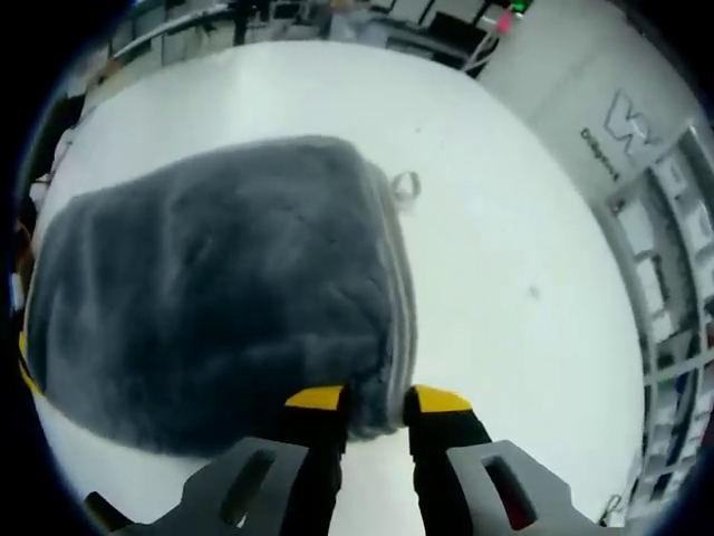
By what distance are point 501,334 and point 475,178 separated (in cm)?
18.3

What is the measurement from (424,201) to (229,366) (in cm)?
19.1

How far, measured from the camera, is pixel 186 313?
0.10m

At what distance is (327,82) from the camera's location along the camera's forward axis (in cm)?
25.3

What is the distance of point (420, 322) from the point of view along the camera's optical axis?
15.1 cm

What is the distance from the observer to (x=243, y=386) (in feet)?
0.32

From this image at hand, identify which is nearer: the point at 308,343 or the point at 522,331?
the point at 308,343

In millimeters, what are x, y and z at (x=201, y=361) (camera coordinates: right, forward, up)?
(-89, 95, -44)

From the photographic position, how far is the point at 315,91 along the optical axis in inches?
9.16

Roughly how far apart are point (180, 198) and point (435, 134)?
0.959 feet

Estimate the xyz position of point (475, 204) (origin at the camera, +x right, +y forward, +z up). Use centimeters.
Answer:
(10.9, 22.2, 7.5)

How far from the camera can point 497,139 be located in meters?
0.34

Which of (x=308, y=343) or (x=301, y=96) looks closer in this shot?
(x=308, y=343)

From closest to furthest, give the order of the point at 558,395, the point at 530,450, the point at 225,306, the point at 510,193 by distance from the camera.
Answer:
1. the point at 225,306
2. the point at 530,450
3. the point at 558,395
4. the point at 510,193

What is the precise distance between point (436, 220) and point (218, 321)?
6.98 inches

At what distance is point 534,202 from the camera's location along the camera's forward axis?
0.29m

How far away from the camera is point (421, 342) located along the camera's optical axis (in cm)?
14.6

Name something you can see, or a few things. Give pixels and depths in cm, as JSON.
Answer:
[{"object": "small loop tag", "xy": [404, 185], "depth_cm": 19.7}, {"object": "towel", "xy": [212, 290], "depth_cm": 11.0}]
